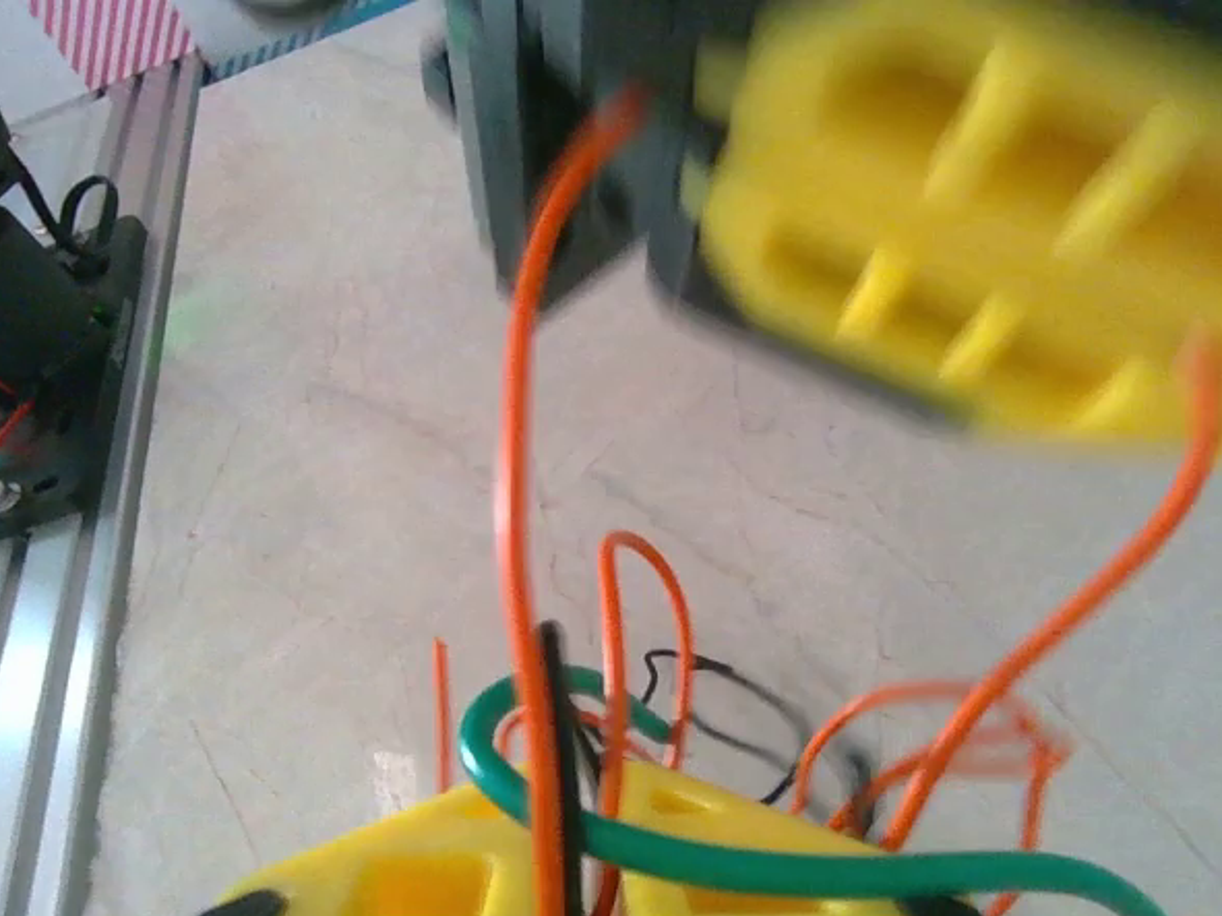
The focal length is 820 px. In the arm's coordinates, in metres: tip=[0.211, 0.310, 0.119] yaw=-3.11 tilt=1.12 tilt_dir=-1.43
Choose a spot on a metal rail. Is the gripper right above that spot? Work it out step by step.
Metal rail: at (23, 619)
Going straight down, the gripper lands at: (584, 805)
Gap right in the image ≈ -0.228 m
Gap up in the image ≈ 0.111 m
Image right, in the arm's axes = (cos(yaw), sin(yaw)) = (cos(-3.11), sin(-3.11)) = (-1.000, -0.032)
Image up, in the arm's axes = (-sin(yaw), cos(yaw)) = (0.032, -1.000)
Move = gap right × image right + gap up × image up = -0.228 × (-1.000, -0.032) + 0.111 × (0.032, -1.000) = (0.232, -0.104) m
Target = tip + move = (0.211, 0.310) + (0.232, -0.104) = (0.443, 0.206) m
Length of the move = √(0.232² + (-0.104)²) = 0.254 m
Lined up (within 0.02 m)? 0.254 ≥ 0.02, so no
